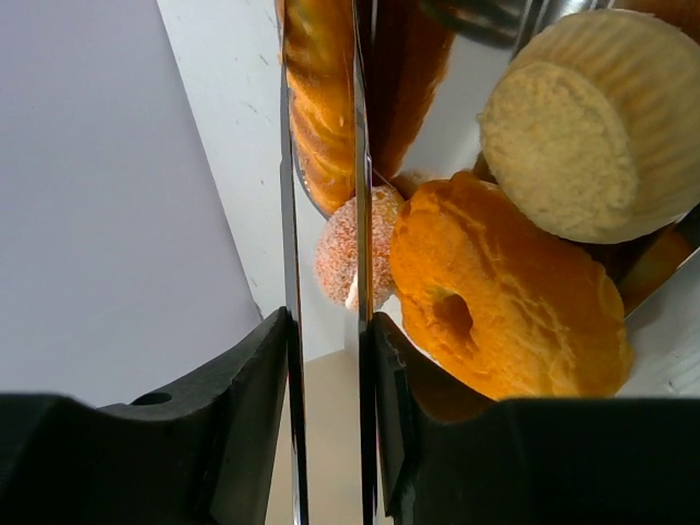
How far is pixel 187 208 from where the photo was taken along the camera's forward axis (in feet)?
2.56

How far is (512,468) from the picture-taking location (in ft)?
0.10

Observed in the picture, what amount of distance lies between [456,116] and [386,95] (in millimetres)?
51

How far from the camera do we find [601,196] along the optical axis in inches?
4.60

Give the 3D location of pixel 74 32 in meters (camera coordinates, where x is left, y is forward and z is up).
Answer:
(0.320, 0.492, 0.275)

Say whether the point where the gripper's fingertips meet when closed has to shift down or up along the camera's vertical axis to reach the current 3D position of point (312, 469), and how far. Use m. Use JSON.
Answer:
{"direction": "down", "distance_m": 0.199}

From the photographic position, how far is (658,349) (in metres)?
0.17

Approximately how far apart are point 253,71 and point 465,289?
30.2cm

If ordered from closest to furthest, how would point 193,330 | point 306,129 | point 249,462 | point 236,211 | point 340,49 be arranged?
point 249,462 < point 340,49 < point 306,129 < point 236,211 < point 193,330

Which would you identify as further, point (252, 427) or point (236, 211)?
point (236, 211)

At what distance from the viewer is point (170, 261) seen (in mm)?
846

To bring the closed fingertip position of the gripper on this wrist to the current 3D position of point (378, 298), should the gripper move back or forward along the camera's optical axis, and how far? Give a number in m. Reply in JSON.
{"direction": "forward", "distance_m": 0.113}

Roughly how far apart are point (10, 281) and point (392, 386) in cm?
77.9

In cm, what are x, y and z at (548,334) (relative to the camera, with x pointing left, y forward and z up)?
(-7.0, 15.0, -2.3)

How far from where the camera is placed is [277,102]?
1.198 feet

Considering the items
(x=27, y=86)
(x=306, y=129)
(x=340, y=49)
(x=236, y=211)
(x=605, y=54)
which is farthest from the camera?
(x=236, y=211)

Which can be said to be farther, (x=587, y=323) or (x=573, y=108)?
(x=587, y=323)

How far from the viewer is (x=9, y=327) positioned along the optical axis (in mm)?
706

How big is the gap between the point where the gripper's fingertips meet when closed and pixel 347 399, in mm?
409

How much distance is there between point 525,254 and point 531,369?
4.4cm

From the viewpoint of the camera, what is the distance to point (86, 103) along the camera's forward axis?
1.812ft

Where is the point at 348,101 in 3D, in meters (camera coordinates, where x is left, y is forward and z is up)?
(0.001, 0.208, 0.082)

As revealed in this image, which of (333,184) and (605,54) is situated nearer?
(605,54)

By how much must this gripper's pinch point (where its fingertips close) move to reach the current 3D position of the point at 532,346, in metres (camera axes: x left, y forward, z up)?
(-0.073, 0.008, -0.012)

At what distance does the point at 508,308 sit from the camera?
160 millimetres

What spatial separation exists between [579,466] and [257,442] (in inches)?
2.47

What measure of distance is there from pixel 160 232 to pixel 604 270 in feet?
2.52
